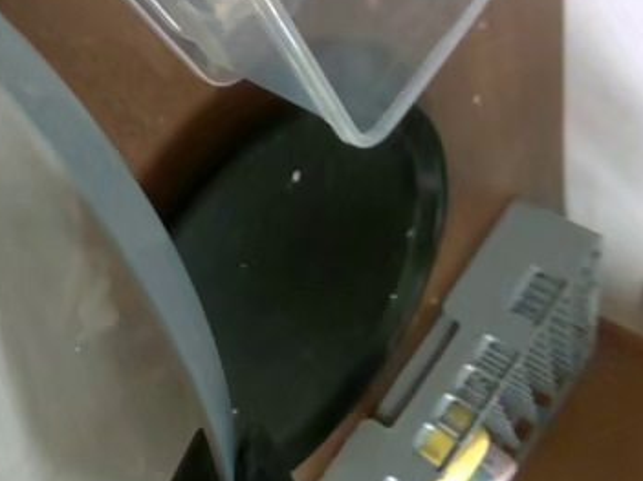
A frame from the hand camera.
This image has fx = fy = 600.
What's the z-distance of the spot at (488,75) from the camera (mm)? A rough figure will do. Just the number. 551
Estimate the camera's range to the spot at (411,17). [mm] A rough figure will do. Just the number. 268
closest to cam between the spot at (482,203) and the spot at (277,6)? spot at (277,6)
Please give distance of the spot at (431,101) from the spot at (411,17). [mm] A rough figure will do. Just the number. 227
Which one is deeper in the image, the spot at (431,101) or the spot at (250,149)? spot at (431,101)
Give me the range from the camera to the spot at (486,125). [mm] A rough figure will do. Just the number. 595
